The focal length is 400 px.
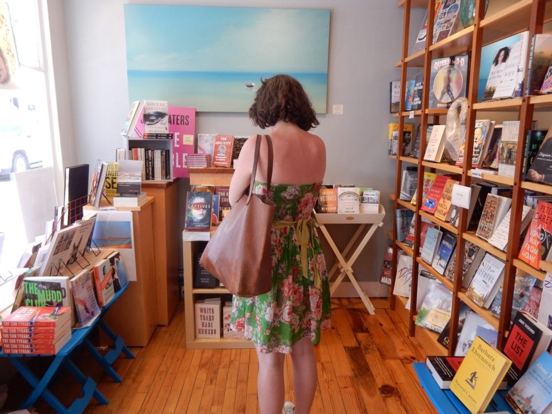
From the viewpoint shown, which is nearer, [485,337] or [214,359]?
[485,337]

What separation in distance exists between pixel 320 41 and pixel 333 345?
2.31m

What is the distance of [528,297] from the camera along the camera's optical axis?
1873 millimetres

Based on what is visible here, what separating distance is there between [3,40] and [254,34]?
1.71 metres

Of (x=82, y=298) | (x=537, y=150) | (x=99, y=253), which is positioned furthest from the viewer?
(x=99, y=253)

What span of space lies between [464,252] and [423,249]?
0.46m

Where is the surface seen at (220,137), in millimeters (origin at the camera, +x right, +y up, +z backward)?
(-426, 528, -3025)

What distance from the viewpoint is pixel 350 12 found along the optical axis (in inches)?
124

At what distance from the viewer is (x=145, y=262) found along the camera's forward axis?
2.67 metres

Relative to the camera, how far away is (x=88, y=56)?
10.2 feet

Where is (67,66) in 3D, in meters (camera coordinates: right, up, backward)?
(-1.62, 1.09, -3.09)

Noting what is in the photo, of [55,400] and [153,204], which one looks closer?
[55,400]

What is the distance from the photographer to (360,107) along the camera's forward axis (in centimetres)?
329

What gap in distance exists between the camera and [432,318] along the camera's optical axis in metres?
2.63

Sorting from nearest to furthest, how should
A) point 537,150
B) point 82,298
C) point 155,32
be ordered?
1. point 537,150
2. point 82,298
3. point 155,32

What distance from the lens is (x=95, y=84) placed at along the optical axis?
3143 mm

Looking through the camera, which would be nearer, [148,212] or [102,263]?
[102,263]

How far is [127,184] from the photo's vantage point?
2.57 meters

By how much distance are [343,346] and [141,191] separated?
1.76 metres

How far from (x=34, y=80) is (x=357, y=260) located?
287 cm

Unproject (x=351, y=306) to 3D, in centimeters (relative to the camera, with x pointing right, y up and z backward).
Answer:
(64, -85, -338)

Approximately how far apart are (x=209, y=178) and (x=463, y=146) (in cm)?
170

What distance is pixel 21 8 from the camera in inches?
103
